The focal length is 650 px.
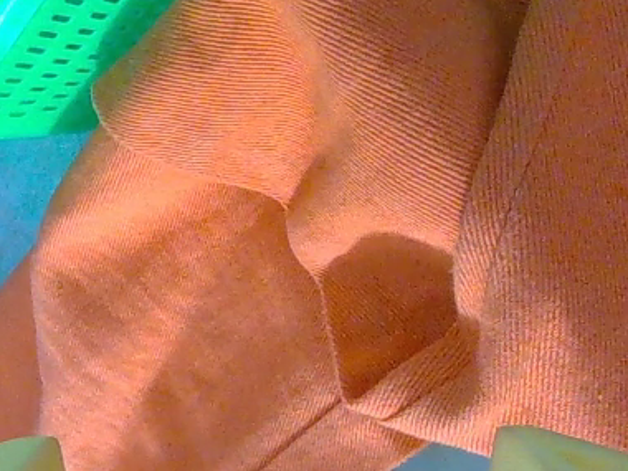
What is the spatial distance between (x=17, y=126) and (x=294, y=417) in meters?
0.140

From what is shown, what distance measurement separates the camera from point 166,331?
0.233 meters

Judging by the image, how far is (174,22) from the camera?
16.9cm

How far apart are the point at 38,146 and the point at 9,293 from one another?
7.2 centimetres

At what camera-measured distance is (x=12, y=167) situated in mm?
314

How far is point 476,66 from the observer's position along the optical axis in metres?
0.153

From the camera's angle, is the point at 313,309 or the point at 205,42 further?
the point at 313,309

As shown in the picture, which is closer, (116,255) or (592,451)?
(592,451)

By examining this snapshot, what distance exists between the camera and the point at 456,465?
0.188 meters

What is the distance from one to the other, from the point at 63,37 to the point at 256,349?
12.0 cm

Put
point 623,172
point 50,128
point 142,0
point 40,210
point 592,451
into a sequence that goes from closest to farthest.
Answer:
point 592,451 < point 623,172 < point 142,0 < point 50,128 < point 40,210

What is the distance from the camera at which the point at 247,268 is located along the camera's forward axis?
22.2 cm

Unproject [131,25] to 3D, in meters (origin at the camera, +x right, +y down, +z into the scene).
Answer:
(-0.061, -0.070, 0.206)

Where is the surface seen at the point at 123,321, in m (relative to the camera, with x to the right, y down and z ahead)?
(-0.070, 0.031, 0.232)

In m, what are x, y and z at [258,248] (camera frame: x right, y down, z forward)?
(-0.019, 0.004, 0.219)

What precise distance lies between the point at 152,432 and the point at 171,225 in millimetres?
85

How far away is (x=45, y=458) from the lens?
3.36 inches

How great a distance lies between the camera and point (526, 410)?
148mm

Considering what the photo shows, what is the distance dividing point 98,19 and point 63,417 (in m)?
0.152

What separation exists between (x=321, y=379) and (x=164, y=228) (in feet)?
0.240

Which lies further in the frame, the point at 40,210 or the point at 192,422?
the point at 40,210

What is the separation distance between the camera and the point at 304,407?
215mm

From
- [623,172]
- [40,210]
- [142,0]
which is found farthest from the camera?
[40,210]
